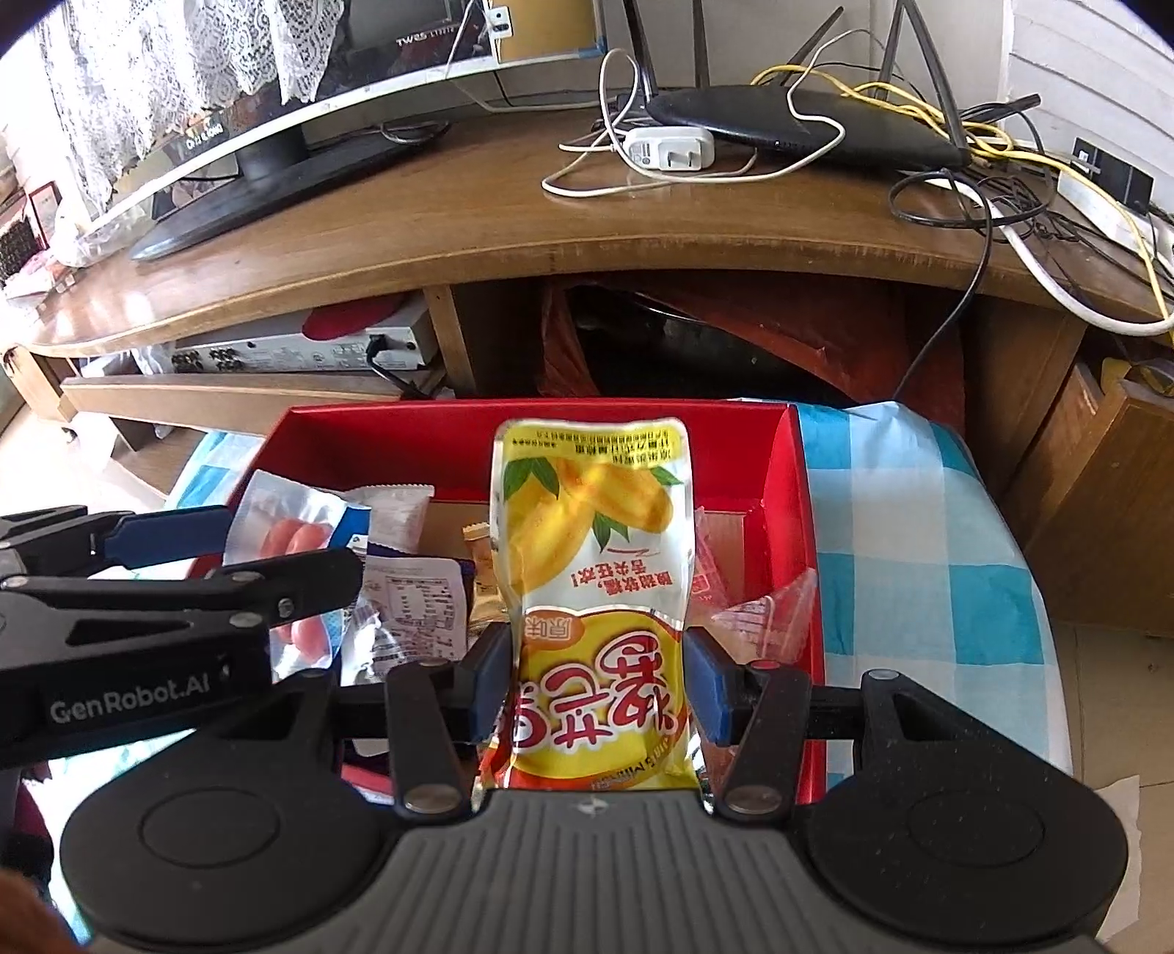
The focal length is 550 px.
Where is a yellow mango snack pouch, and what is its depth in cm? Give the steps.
Position in the image: (595, 558)
Edges: (506, 604), (688, 604)
Apparent span = 688 − 506 = 182 px
True span ≈ 4.9 cm
Distance = focal length × true span ÷ apparent span = 550 × 4.9 ÷ 182 = 14.8 cm
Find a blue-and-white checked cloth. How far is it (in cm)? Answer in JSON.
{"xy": [910, 573], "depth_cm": 24.4}
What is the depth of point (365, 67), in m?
0.332
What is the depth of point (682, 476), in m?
0.163
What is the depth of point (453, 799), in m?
0.056
